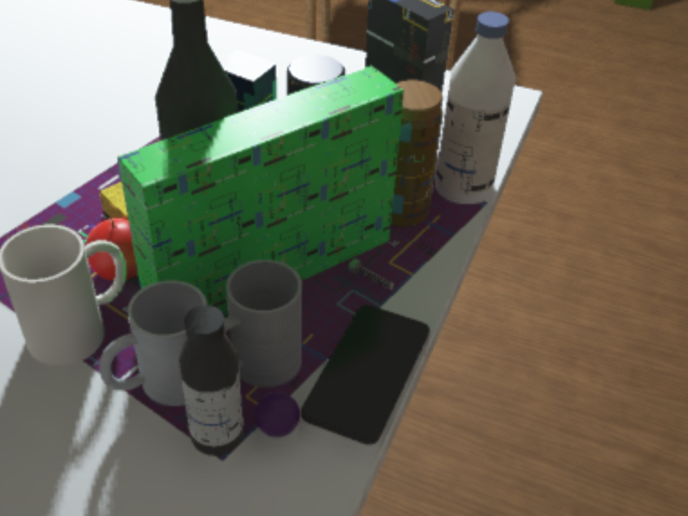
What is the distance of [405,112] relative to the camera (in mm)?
862

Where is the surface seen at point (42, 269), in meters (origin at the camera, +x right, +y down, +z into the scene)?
(-0.286, 0.011, 0.807)

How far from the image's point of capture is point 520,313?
1.954m

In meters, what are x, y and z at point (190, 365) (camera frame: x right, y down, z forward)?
(-0.119, 0.083, 0.662)

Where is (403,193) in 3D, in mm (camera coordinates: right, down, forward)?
(63, -67, 926)

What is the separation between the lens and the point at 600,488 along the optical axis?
162.7 cm

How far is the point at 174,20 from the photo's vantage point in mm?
744

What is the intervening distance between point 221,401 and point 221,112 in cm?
26.7

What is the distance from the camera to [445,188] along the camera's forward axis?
3.270 feet

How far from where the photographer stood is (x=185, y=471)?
2.368 ft

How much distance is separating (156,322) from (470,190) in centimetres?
39.6

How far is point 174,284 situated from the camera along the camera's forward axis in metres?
0.756

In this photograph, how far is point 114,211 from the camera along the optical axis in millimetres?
928

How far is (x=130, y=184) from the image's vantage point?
726 mm
